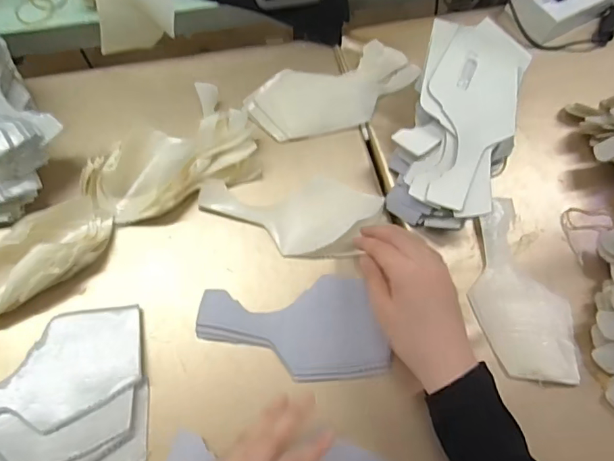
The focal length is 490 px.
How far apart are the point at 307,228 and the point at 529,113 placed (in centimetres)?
30.8

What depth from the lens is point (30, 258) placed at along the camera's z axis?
1.383ft

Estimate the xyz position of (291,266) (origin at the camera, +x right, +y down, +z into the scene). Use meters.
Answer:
(-0.016, 0.035, 0.484)

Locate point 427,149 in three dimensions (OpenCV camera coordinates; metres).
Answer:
(0.119, -0.081, 0.489)

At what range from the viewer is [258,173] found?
0.52 metres

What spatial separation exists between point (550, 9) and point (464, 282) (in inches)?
14.19

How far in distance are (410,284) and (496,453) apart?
14.2 centimetres

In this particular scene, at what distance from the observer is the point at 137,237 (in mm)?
479

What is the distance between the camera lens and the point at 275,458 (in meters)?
0.35

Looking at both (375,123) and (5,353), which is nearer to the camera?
(5,353)

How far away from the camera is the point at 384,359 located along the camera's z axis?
1.461 feet

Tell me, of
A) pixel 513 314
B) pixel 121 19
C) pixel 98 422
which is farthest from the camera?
pixel 121 19

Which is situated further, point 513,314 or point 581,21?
point 581,21

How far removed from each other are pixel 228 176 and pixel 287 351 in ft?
0.59

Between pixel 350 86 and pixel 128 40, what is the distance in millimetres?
253

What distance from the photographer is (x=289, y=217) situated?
495 millimetres

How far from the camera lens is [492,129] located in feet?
1.62

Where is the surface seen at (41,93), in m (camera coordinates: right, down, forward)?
(-0.284, -0.146, 0.515)

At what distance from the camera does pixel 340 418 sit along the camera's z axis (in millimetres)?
432

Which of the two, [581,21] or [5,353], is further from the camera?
[581,21]

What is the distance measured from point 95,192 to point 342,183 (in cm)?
24.7

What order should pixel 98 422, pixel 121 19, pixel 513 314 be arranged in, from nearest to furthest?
pixel 98 422
pixel 513 314
pixel 121 19

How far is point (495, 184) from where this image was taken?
52.6 cm
